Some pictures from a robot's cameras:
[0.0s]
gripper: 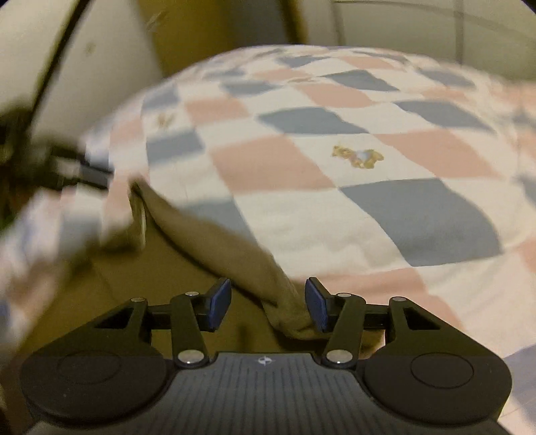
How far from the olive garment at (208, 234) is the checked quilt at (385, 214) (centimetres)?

19.3 centimeters.

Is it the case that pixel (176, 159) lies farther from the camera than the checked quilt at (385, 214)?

Yes.

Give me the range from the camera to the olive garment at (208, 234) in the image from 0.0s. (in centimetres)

24.8 centimeters.

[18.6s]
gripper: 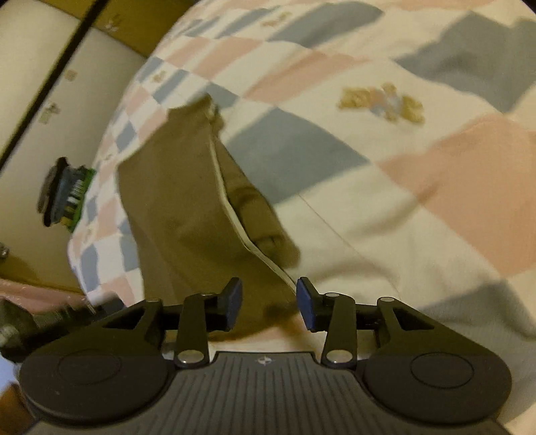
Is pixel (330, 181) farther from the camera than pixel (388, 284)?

Yes.

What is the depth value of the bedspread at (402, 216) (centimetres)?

17.0 centimeters.

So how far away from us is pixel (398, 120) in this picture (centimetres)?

19.1 centimeters.

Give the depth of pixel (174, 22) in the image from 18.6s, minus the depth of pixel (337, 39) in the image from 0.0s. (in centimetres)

28.2 centimeters.

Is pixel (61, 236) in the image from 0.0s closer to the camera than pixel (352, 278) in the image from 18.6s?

No.

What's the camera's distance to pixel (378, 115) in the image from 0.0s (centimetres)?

39.2 centimeters.

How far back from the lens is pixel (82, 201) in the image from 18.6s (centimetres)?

85.1 centimeters.

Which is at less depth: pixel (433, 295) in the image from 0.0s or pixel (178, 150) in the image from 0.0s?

Pixel (433, 295) in the image from 0.0s.

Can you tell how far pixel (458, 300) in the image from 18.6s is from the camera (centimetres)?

12.7 centimeters.

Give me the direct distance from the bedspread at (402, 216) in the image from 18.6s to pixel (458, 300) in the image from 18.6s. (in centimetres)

7.7 centimeters.

